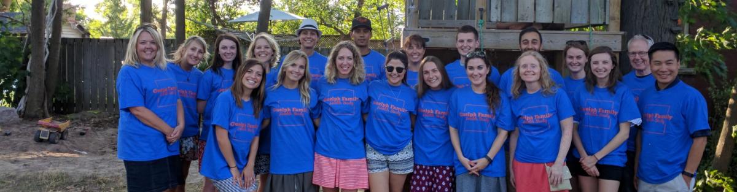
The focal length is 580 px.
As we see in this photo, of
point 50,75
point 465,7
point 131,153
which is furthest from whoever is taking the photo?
point 50,75

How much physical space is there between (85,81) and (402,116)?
10.3 metres

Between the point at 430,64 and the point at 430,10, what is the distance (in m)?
2.80

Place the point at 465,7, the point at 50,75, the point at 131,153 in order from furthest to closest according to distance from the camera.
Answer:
the point at 50,75 > the point at 465,7 > the point at 131,153

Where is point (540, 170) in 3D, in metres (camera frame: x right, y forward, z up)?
(1.20, 4.07, -0.52)

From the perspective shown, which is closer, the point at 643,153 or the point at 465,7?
the point at 643,153

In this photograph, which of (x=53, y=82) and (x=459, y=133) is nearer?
(x=459, y=133)

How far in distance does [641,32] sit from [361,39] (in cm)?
298

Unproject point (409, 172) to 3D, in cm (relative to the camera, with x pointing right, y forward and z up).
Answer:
(31, 442, -58)

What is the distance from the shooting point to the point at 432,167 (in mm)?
4398

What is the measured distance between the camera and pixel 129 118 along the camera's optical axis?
4129mm

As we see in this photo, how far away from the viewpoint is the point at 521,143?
414 cm

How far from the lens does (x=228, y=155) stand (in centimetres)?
420

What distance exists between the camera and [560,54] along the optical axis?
684 centimetres

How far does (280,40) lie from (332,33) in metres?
11.1

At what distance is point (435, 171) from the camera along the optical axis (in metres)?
4.40

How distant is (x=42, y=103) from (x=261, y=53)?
841cm

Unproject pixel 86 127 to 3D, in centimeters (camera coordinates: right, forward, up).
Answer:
(-517, 1070, -57)

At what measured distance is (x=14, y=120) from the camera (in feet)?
34.1

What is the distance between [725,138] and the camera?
6.19 metres

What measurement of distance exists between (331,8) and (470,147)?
22193 mm

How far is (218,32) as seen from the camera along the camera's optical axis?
1859cm
